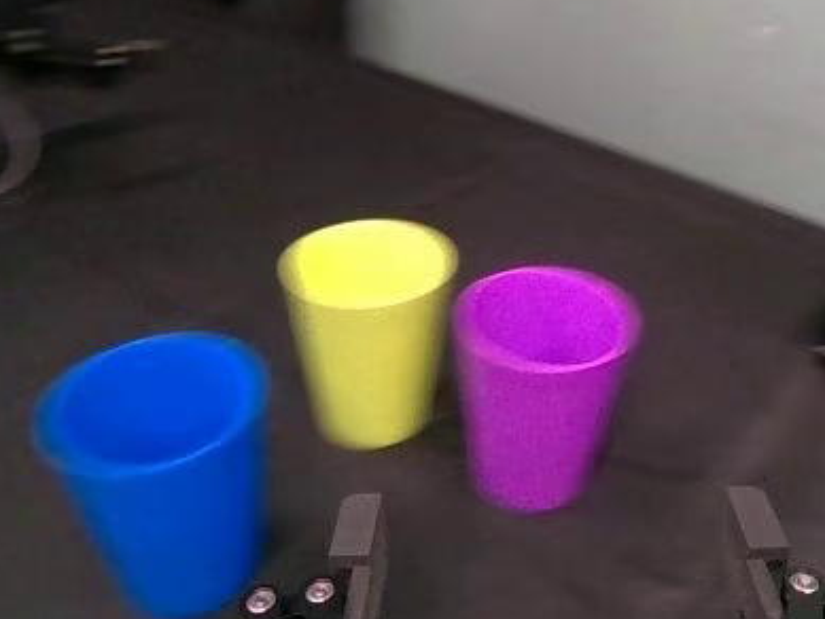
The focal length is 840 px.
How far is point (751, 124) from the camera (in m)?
0.851
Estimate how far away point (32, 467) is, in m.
0.338
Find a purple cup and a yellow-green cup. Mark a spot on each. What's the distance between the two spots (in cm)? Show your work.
Purple cup: at (546, 333), depth ≈ 34.6 cm
Yellow-green cup: at (367, 280), depth ≈ 36.4 cm
Gap in the image plane ≈ 7.9 cm
Depth gap = 36.4 - 34.6 = 1.8 cm
Straight-line distance = √(gap in the image plane² + depth gap²) = √(7.9² + 1.8²) = 8.1 cm
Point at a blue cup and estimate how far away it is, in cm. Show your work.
Position in the image: (149, 427)
Opposite edges: (152, 338), (152, 615)
Size in pixels = 615 - 338 = 277 px
Actual size ≈ 9.3 cm
Distance from the camera = focal length · actual size / size in pixels = 840 · 9.3 / 277 = 28.2 cm
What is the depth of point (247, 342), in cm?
41.7
